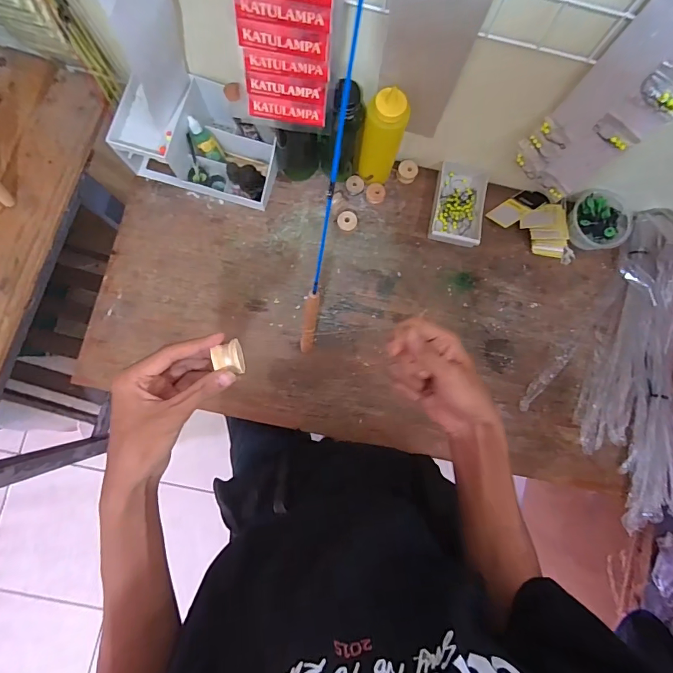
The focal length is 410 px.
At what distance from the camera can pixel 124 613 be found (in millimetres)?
333

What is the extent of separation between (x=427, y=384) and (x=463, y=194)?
46.0 centimetres

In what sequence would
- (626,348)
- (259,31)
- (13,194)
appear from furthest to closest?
(626,348) > (13,194) > (259,31)

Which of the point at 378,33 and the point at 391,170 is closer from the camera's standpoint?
the point at 378,33

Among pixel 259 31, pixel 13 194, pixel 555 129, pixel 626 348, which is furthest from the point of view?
pixel 626 348

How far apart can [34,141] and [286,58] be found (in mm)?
421

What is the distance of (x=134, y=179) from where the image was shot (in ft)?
2.264

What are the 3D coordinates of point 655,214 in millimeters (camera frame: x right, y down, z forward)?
(537, -206, 660)

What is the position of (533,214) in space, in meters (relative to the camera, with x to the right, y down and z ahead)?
(0.337, -0.209, 0.677)

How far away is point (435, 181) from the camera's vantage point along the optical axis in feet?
2.371

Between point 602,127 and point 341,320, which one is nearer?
point 602,127

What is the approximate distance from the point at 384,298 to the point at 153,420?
17.32 inches

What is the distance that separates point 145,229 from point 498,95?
57.9cm

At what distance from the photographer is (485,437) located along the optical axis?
0.388 metres

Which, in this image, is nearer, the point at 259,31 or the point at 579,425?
the point at 259,31

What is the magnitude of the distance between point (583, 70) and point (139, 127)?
63.0cm

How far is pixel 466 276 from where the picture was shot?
694 mm

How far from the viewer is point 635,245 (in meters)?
0.689

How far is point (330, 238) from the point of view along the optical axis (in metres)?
0.687

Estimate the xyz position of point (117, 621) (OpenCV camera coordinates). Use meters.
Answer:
(-0.172, 0.224, 0.330)

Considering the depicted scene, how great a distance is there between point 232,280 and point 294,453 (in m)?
0.309

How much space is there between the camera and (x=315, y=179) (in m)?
0.703

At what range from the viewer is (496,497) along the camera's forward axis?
394mm
